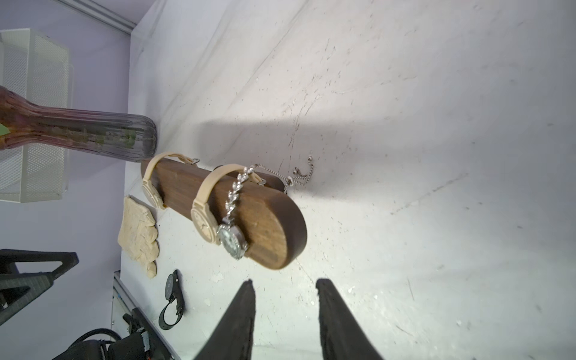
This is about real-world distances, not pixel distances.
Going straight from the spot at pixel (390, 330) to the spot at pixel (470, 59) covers 19 cm.
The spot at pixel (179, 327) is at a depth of 37 cm.
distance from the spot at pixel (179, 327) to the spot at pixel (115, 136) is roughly 37 cm
